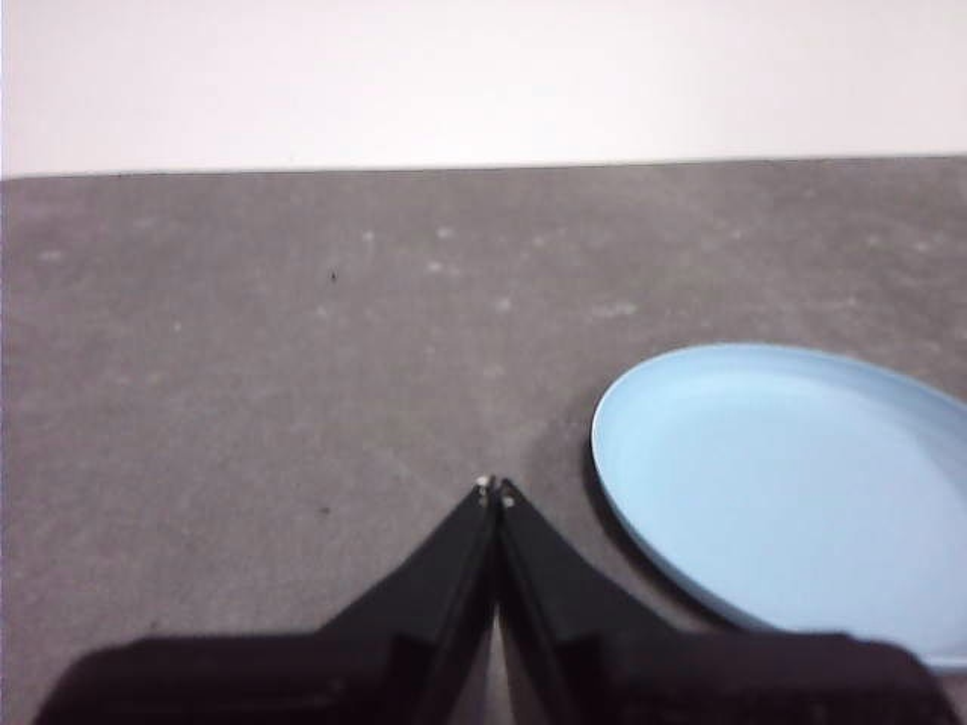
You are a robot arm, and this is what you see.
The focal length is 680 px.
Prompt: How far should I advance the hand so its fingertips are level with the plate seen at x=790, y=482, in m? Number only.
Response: 0.170

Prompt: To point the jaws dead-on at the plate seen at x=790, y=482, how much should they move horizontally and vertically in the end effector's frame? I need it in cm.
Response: 13.9 right and 9.4 down

